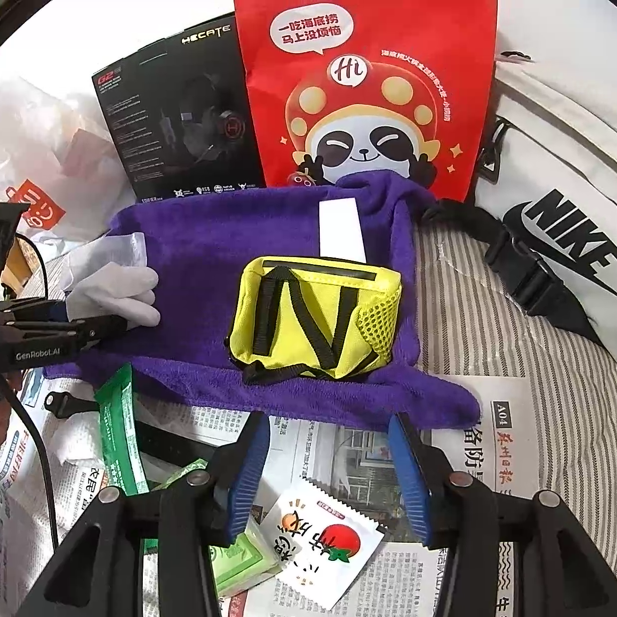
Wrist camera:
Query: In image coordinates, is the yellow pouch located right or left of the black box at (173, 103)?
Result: Right
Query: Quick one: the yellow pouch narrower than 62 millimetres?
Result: Nope
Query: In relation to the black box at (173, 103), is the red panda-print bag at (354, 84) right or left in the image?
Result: Right
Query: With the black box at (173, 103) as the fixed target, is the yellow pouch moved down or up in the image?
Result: Up
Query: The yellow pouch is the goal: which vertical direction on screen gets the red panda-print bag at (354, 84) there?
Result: Down
